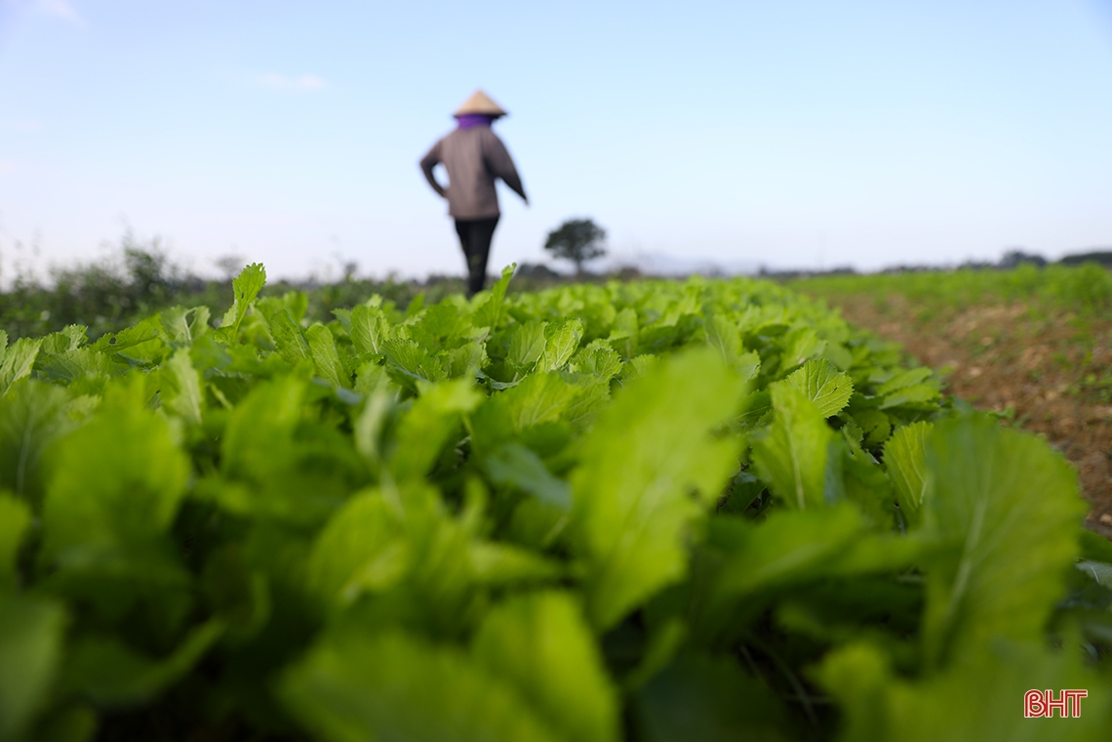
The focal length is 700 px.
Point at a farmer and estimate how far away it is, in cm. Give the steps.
Pixel: (474, 180)
Edges: (474, 295), (476, 90)
Apparent size = √((476 - 474)² + (295 - 90)²) = 205 px
Real size ≈ 139.0 cm
Depth = focal length · real size / apparent size = 700 · 139.0 / 205 = 474.6 cm
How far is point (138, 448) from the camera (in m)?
1.044
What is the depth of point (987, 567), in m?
1.059
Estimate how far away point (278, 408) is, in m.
1.108
